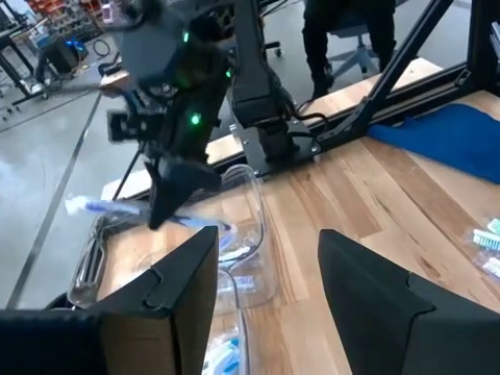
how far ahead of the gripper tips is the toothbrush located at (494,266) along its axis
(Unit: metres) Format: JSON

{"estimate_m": 0.216}

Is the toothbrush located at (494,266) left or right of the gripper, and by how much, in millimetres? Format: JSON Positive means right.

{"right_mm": 263}

